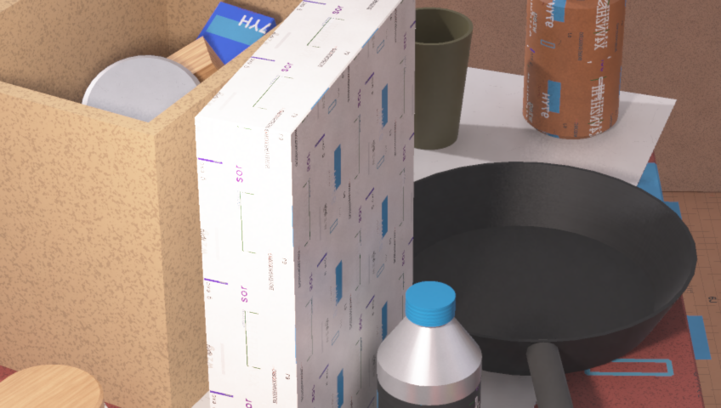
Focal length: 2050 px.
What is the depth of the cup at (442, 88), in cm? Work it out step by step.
Real size ≈ 11.3 cm
Opposite edges: (442, 148), (444, 9)
Size in the image = √((444 − 442)² + (148 − 9)²) = 139 px
Depth = focal length × real size / size in the image = 2050 × 11.3 / 139 = 166.7 cm
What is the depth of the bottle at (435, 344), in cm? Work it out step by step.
Real size ≈ 5.9 cm
Opposite edges: (380, 344), (477, 344)
Size in the image = 477 − 380 = 97 px
Depth = focal length × real size / size in the image = 2050 × 5.9 / 97 = 124.7 cm
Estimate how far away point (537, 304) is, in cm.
147.4
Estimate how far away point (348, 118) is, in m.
1.15
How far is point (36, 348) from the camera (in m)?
1.39
